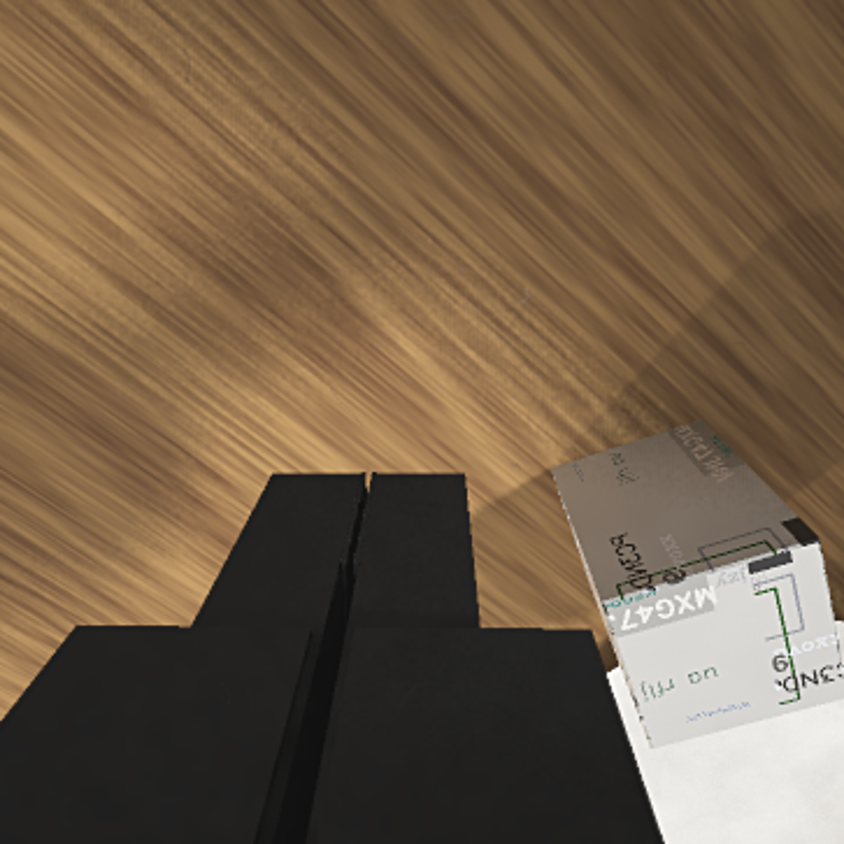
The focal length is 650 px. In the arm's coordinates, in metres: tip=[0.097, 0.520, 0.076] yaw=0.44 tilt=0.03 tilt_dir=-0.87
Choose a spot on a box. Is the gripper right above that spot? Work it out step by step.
Box: at (703, 584)
Going straight down, the gripper lands at: (405, 303)
Offset right in the picture ≈ 0.095 m
Offset up in the picture ≈ -0.067 m
Picture right, in the arm's axes = (cos(yaw), sin(yaw)) = (cos(0.44), sin(0.44)) = (0.905, 0.426)
Picture up, in the arm's axes = (-sin(yaw), cos(yaw)) = (-0.426, 0.905)
Move = offset right × picture right + offset up × picture up = 0.095 × (0.905, 0.426) + (-0.067) × (-0.426, 0.905) = (0.115, -0.020) m
Goal = tip + move = (0.097, 0.520) + (0.115, -0.020) = (0.212, 0.500) m
Length of the move = √(0.115² + (-0.020)²) = 0.117 m
Lined up (within 0.02 m)? 0.117 ≥ 0.02, so no
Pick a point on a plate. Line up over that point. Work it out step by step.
Plate: at (807, 789)
Going straight down, the gripper lands at: (405, 303)
Offset right in the picture ≈ 0.217 m
Offset up in the picture ≈ -0.268 m
Picture right, in the arm's axes = (cos(yaw), sin(yaw)) = (cos(0.44), sin(0.44)) = (0.905, 0.426)
Picture up, in the arm's axes = (-sin(yaw), cos(yaw)) = (-0.426, 0.905)
Move = offset right × picture right + offset up × picture up = 0.217 × (0.905, 0.426) + (-0.268) × (-0.426, 0.905) = (0.311, -0.150) m
Goal = tip + move = (0.097, 0.520) + (0.311, -0.150) = (0.408, 0.370) m
Length of the move = √(0.311² + (-0.150)²) = 0.345 m
Lined up to begin with (within 0.02 m)? 0.345 ≥ 0.02, so no
